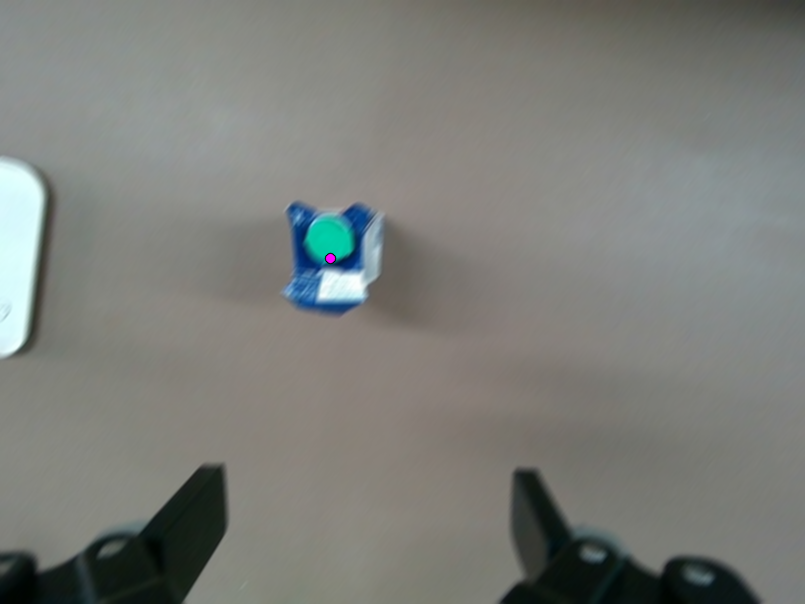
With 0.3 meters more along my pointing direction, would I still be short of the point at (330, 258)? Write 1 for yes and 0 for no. 0
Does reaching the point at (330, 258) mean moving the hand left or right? Going by the photo, left.
